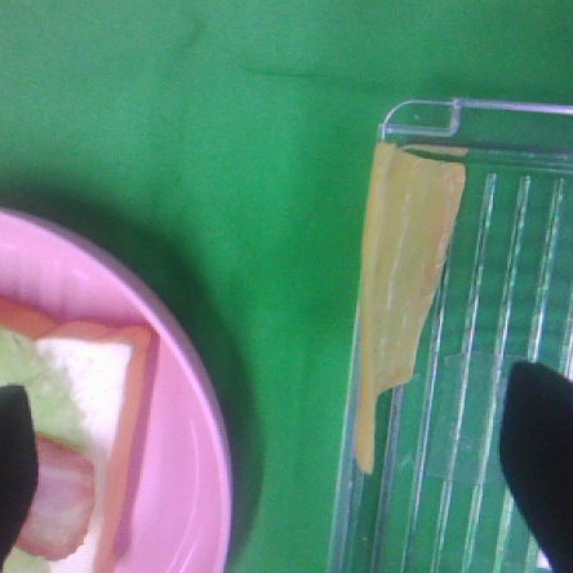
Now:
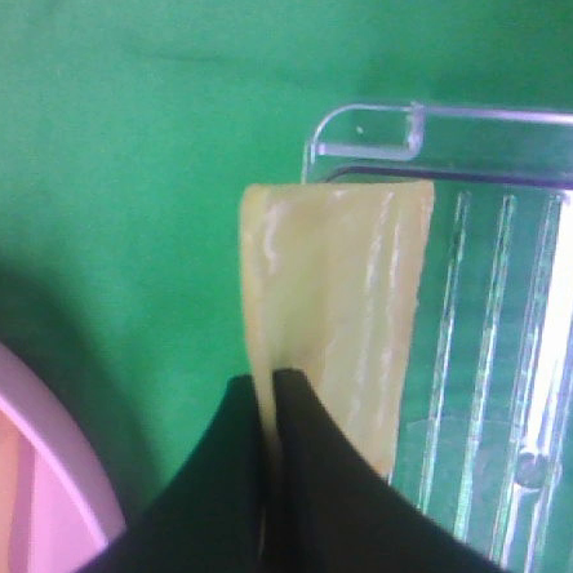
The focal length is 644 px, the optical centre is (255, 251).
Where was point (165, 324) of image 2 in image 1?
[261, 273]
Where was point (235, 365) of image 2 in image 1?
[313, 306]
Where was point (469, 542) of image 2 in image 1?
[494, 453]
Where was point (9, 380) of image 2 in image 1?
[155, 297]
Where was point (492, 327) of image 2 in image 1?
[512, 279]
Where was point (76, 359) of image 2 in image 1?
[191, 299]
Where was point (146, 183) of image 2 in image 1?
[252, 166]
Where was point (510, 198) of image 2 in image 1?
[526, 178]
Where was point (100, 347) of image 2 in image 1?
[210, 290]
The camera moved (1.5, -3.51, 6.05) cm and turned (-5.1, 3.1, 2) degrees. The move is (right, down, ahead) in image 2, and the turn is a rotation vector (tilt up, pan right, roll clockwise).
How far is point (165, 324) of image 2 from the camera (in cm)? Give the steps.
Match in image 1: (261, 273)
Lens distortion: small
With the camera's turn undone = (261, 273) rotated by (5.1, -3.1, -2) degrees = (226, 216)
Shift in y = 216 − 324 = -108 px
Pixels from centre = 216 − 251 = -35 px
Depth = (focal length × move down − pixels from centre × move ahead) / shift = (644 × (-3.51) − (-35) × 6.05) / (-108) = (-2260.44 − (-211.75)) / (-108) = -2048.69 / (-108) = 19.0 cm
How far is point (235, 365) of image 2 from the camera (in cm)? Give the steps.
Match in image 1: (313, 306)
Lens distortion: small
With the camera's turn undone = (313, 306) rotated by (5.1, -3.1, -2) degrees = (279, 247)
Shift in y = 247 − 365 = -118 px
Pixels from centre = 247 − 251 = -4 px
Depth = (focal length × move down − pixels from centre × move ahead) / shift = (644 × (-3.51) − (-4) × 6.05) / (-118) = (-2260.44 − (-24.2)) / (-118) = -2236.24 / (-118) = 19.0 cm
